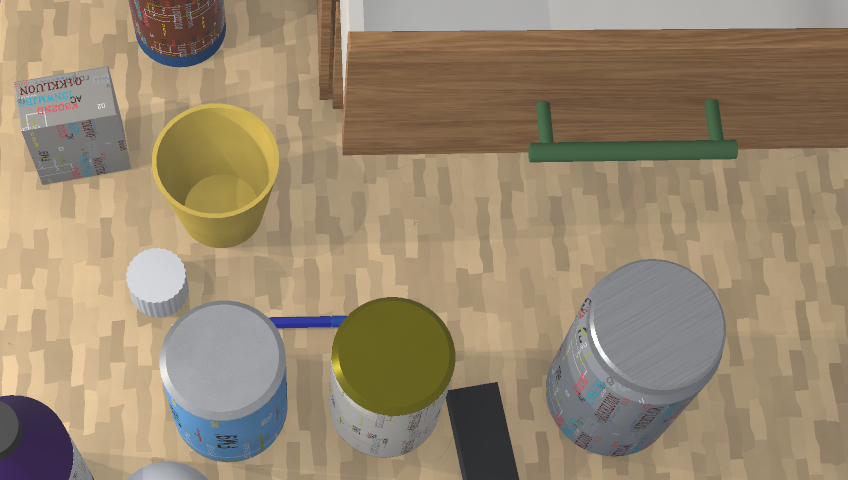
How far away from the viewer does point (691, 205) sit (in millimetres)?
1045

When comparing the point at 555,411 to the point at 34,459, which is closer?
the point at 34,459

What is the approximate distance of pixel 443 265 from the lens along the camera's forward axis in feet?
3.325

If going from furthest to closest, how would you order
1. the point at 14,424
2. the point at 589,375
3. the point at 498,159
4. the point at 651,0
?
the point at 498,159 > the point at 651,0 > the point at 589,375 > the point at 14,424

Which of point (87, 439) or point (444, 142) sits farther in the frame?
point (87, 439)

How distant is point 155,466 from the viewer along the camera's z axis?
892 millimetres

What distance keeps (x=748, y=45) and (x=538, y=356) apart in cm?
29.4

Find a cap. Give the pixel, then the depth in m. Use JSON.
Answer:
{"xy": [157, 282], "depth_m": 0.962}

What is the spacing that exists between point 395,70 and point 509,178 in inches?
10.70

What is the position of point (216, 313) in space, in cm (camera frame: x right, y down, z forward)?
(-12.3, 4.4, 87.2)

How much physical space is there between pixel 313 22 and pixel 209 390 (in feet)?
1.103

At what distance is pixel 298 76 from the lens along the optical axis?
3.478ft

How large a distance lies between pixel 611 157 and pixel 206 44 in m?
0.352

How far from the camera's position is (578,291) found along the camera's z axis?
3.326 ft

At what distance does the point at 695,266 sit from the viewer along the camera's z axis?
102.8 centimetres

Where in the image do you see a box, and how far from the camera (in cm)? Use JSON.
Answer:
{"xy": [72, 125], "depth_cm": 94.4}

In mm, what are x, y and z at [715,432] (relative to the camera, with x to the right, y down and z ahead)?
(195, 129, 983)

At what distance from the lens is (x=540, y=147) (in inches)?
32.11

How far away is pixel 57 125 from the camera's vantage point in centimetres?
93.9
